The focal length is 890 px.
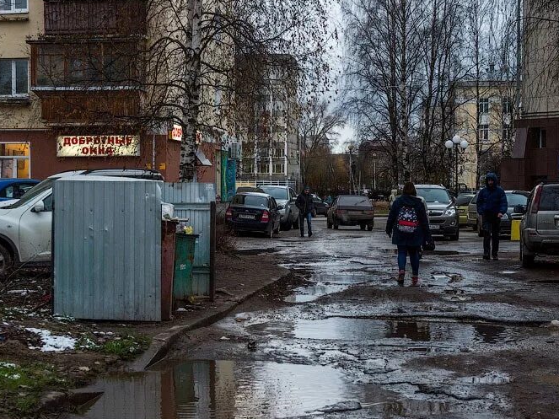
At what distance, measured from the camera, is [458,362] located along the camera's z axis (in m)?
8.49

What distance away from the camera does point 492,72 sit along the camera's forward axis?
101 ft

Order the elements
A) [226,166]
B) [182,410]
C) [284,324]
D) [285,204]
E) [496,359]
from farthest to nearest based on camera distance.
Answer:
[226,166] > [285,204] > [284,324] > [496,359] > [182,410]

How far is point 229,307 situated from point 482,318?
3.38m

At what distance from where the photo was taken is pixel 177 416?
21.2ft

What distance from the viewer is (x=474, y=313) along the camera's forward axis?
1200cm

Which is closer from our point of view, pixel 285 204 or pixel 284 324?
pixel 284 324

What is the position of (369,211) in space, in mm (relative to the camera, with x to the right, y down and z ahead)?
(4204, 85, 41453)

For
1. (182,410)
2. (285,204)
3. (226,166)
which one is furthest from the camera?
(226,166)

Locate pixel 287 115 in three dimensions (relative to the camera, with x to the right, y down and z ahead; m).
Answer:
(0.18, -2.26, 21.59)

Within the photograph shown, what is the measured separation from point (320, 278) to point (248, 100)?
15.1ft

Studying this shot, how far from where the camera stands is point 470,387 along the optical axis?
7360 millimetres

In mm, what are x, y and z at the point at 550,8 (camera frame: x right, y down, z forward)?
(5007, -3712, 16585)

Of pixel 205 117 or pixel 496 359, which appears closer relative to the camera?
pixel 496 359

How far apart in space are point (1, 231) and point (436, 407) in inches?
360

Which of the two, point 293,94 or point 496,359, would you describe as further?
point 293,94

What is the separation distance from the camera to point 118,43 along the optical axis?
19.5 meters

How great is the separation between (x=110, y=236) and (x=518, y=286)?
8.31 meters

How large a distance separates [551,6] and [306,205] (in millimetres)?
18547

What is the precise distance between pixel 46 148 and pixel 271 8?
21.7 meters

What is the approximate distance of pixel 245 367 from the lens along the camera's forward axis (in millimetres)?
8268

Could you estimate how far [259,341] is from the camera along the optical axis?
32.0ft

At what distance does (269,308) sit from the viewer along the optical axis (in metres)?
12.8
